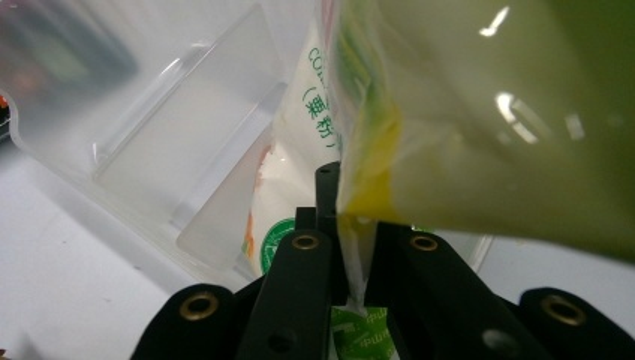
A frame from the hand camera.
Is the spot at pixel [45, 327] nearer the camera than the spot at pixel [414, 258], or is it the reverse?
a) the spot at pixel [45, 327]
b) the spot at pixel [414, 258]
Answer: b)
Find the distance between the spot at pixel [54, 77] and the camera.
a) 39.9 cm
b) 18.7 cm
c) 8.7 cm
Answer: b)
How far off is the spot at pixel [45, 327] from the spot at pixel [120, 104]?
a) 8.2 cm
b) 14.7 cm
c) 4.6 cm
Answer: b)
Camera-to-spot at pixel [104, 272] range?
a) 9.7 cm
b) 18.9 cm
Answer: b)
